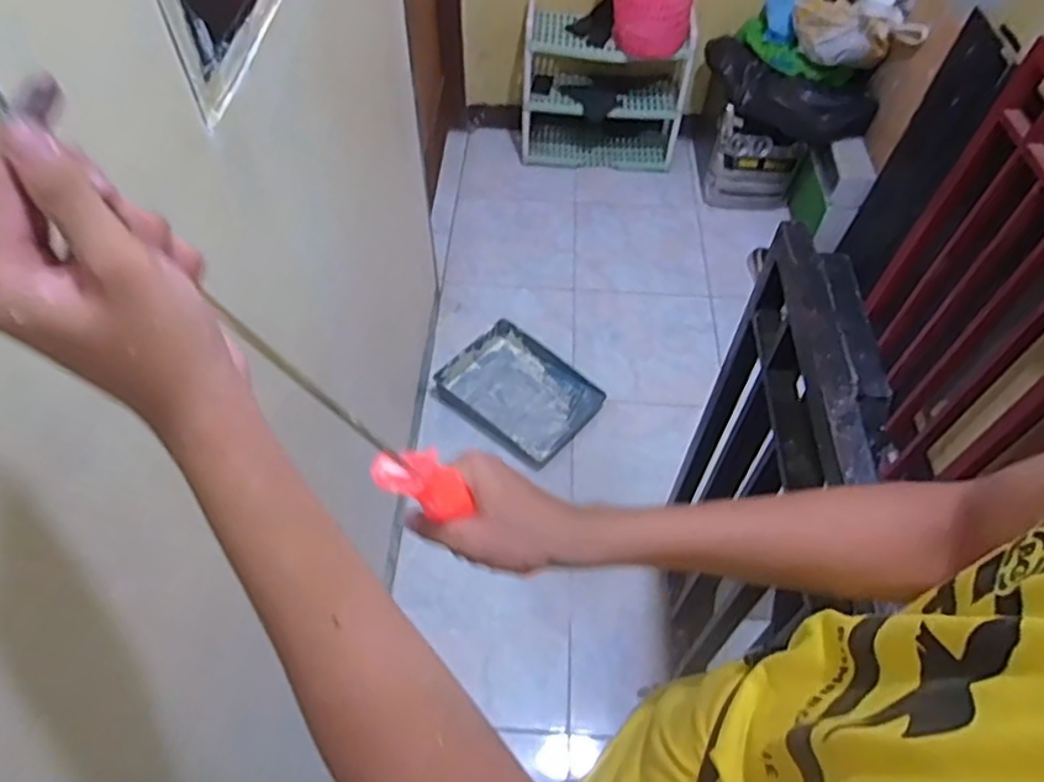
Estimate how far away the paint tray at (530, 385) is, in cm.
179.6
